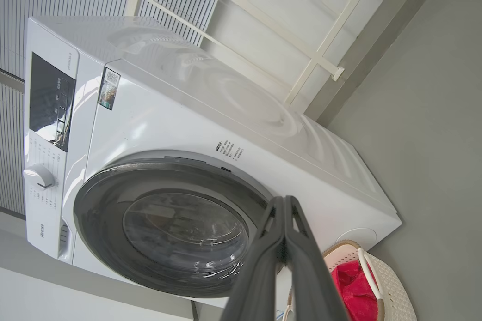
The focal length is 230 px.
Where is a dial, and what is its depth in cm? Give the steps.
Pixel: (39, 177)
Opposite edges: (33, 165), (44, 189)
Size in pixels = √((44 − 33)² + (189 − 165)²) = 26 px
Real size ≈ 5.4 cm
Distance from the camera = focal length × real size ÷ size in pixels = 230 × 5.4 ÷ 26 = 47.8 cm
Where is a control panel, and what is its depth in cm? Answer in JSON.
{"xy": [50, 102], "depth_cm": 38.2}
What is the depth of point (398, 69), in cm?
84.1
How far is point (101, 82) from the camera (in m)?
0.358
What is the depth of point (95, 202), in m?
0.435
